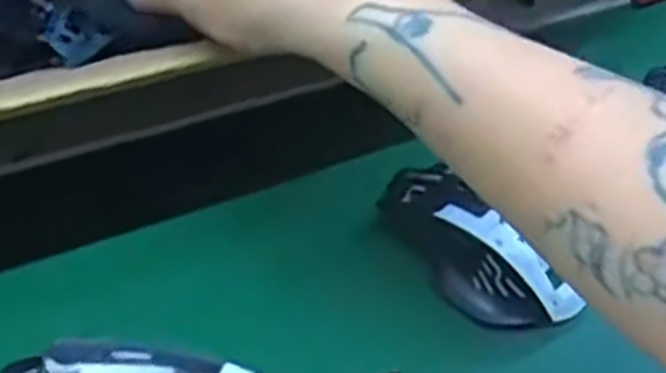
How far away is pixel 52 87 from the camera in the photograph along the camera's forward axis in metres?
0.38

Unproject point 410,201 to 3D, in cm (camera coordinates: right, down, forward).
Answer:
(4.1, 0.8, 46.8)

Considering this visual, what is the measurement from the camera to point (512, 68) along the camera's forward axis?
30.7 cm

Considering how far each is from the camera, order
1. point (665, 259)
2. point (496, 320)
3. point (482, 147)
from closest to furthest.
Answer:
1. point (665, 259)
2. point (482, 147)
3. point (496, 320)

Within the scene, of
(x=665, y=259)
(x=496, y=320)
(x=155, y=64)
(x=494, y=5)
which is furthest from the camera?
(x=494, y=5)

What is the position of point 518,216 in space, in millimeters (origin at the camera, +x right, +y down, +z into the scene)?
(66, 11, 316)

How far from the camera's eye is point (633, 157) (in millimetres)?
283

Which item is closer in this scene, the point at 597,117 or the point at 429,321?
the point at 597,117

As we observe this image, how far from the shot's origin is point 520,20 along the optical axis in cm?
65.9

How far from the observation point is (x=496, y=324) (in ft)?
1.43

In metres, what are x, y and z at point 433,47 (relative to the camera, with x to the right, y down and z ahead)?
(0.036, -0.049, 0.314)

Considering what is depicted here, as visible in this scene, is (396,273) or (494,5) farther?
(494,5)

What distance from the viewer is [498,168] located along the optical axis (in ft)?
1.03

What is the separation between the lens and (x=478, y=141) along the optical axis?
0.31 metres

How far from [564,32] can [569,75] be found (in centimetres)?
43.4

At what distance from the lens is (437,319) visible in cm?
44.6

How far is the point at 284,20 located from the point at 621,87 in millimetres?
128

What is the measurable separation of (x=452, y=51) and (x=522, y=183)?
5.2cm

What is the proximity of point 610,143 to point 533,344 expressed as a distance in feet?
0.55

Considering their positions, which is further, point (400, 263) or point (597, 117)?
point (400, 263)

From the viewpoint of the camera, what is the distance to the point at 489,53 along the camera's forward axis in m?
0.31

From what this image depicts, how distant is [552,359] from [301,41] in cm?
19.6

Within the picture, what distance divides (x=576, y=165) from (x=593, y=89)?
28mm
